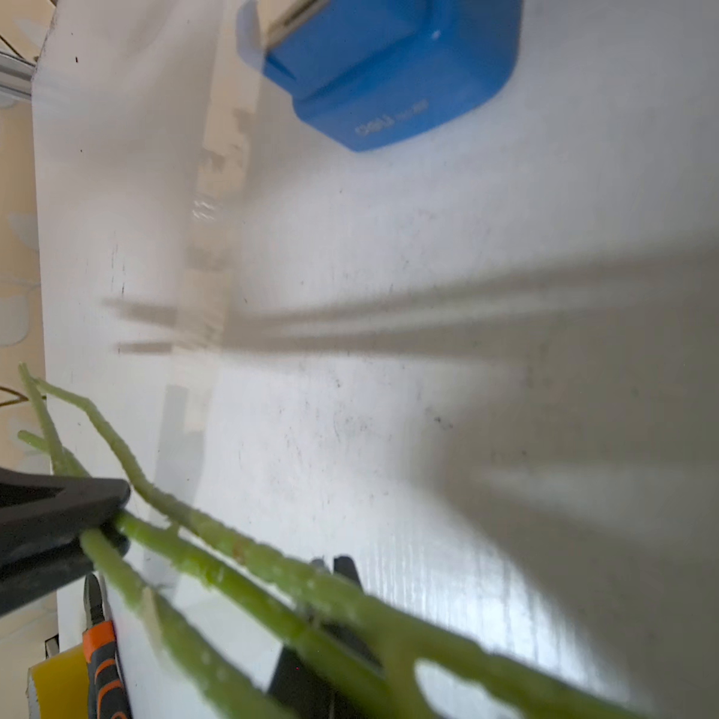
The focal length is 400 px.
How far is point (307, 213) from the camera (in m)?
0.133
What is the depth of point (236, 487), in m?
0.173
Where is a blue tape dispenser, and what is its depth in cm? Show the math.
Location: (384, 68)
Endpoints: (265, 75), (510, 75)
Span in the image = 510 - 265 = 245 px
Physical span: about 5.5 cm
Depth = focal length * physical span / span in the image = 400 * 5.5 / 245 = 9.0 cm
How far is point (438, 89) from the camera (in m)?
0.087
